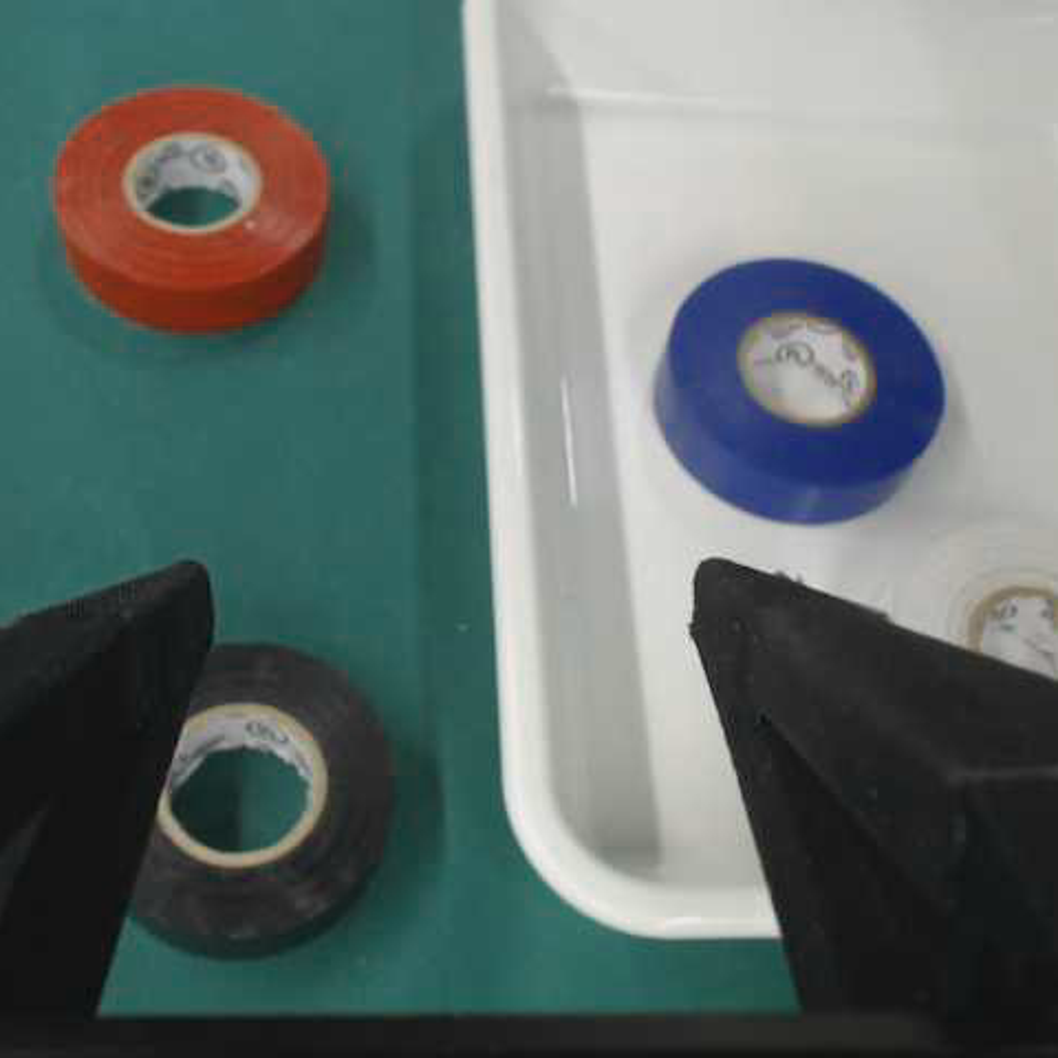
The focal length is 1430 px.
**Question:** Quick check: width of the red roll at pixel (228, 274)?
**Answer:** approx. 0.069 metres

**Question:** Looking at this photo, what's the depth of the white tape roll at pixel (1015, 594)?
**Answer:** approx. 0.344 metres

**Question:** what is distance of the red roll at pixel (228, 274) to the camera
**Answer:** approx. 0.363 metres

